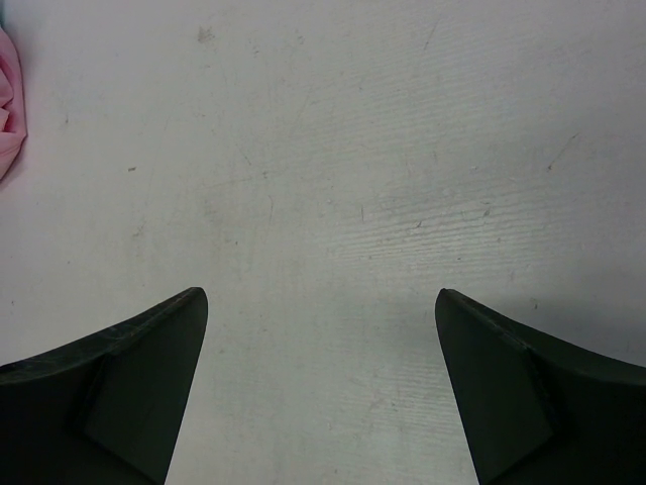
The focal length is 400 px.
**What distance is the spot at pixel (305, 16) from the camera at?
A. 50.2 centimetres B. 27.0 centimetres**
B

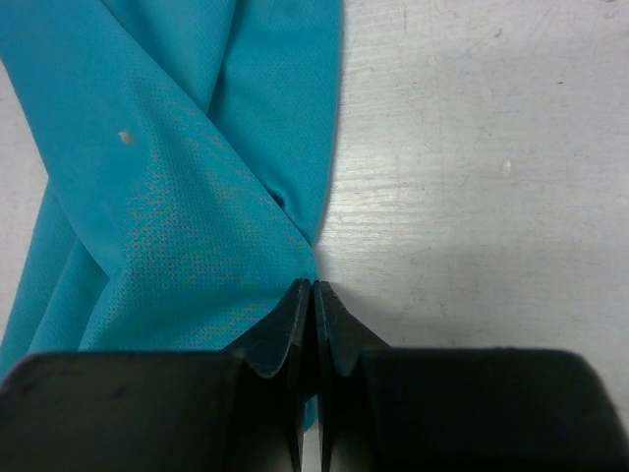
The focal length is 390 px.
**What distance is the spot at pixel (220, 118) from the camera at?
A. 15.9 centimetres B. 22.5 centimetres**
A

